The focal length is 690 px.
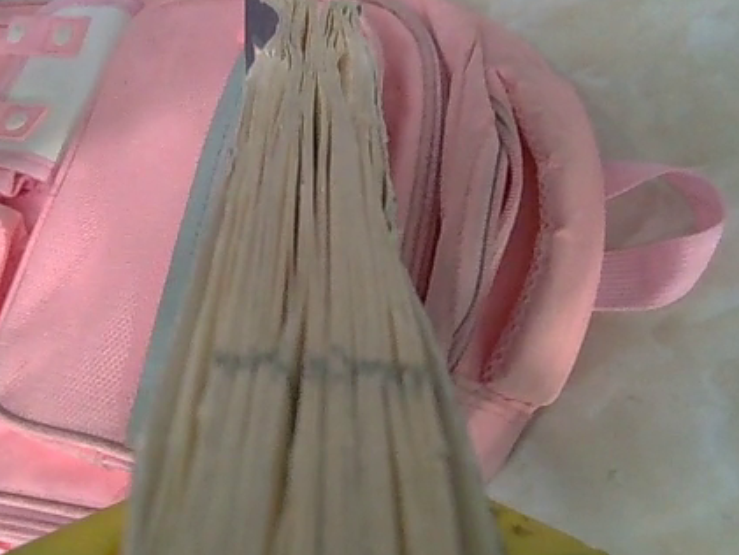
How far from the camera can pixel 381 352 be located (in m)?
0.071

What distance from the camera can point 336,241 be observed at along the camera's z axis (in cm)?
7.7

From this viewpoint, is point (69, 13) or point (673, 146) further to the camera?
point (69, 13)

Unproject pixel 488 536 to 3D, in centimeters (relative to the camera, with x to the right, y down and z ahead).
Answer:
(1.1, 2.5, 6.9)

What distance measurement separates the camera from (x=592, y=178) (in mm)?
263

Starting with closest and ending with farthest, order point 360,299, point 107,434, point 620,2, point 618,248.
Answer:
point 360,299 < point 107,434 < point 618,248 < point 620,2

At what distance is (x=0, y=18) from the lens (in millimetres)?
379

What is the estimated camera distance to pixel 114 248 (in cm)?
29.0

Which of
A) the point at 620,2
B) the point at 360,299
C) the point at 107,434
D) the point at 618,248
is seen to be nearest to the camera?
the point at 360,299

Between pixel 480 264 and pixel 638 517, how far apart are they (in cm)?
10.2

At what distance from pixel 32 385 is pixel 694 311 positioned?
0.261m

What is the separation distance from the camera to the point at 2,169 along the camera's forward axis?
0.323 m

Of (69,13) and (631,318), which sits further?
(69,13)

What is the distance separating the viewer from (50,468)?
0.277 m

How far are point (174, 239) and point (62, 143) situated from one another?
9.4cm

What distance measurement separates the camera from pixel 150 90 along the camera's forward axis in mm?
316

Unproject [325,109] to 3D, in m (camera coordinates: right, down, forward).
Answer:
(-0.006, -0.022, 0.089)

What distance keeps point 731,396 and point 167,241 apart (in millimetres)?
219

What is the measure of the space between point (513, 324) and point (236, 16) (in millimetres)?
190

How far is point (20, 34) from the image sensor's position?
0.365 m

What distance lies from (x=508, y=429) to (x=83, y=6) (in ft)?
1.015

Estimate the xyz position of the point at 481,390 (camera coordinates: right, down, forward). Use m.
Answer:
(0.041, 0.042, 0.265)
